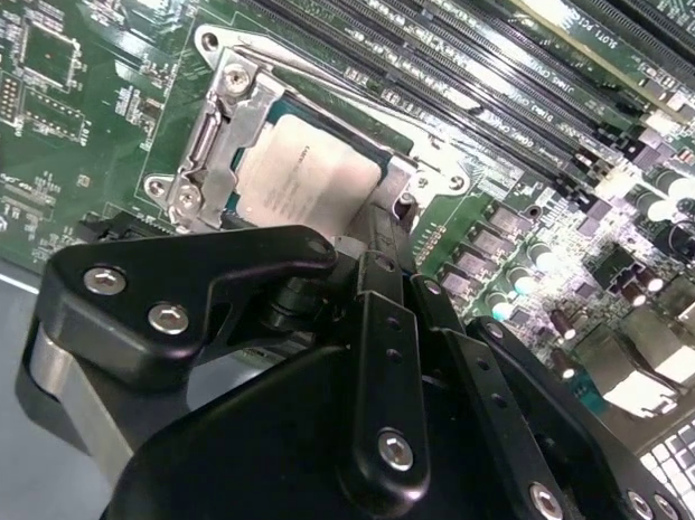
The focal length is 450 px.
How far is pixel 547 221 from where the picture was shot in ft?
0.547

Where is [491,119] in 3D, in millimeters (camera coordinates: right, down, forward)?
(48, -47, 147)

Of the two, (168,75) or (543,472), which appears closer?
(543,472)

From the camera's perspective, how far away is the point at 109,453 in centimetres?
6.5

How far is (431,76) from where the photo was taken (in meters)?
0.141

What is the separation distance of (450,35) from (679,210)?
0.108 meters

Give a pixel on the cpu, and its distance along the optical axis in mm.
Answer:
(296, 176), 152 mm

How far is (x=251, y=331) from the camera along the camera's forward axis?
106 millimetres

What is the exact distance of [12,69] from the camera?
14.5 centimetres

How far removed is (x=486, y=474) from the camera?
0.072 meters

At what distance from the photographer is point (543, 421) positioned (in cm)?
10.2

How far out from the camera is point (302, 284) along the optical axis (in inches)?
4.21

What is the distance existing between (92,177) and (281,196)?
7.3cm

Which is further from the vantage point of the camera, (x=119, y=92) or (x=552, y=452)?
(x=119, y=92)

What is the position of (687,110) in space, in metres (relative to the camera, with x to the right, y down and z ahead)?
(0.112, -0.049, 0.144)

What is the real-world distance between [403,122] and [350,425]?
0.111 meters

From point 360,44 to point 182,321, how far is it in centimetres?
10.5

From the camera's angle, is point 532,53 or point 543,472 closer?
point 543,472
